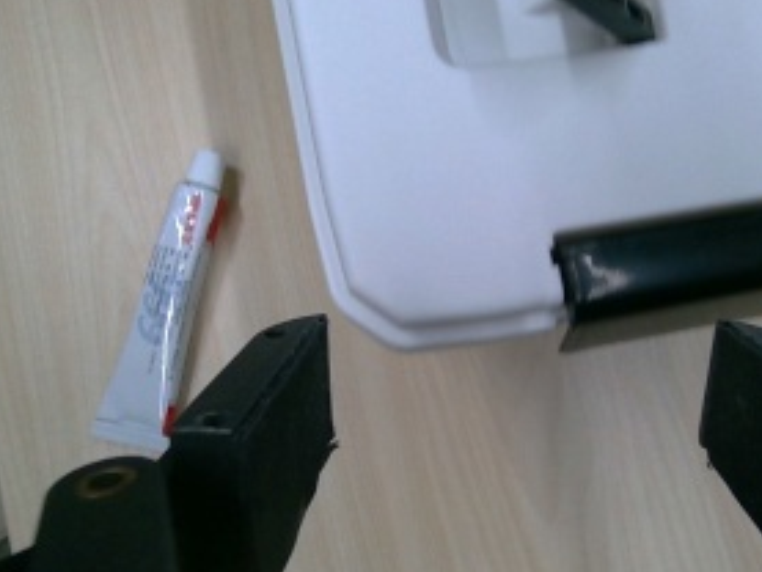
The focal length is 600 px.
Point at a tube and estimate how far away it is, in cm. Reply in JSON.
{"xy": [163, 317], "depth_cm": 25.9}
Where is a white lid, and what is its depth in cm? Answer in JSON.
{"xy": [647, 133], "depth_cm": 14.8}
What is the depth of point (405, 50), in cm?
14.3
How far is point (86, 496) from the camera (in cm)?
6.2
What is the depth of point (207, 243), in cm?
26.7
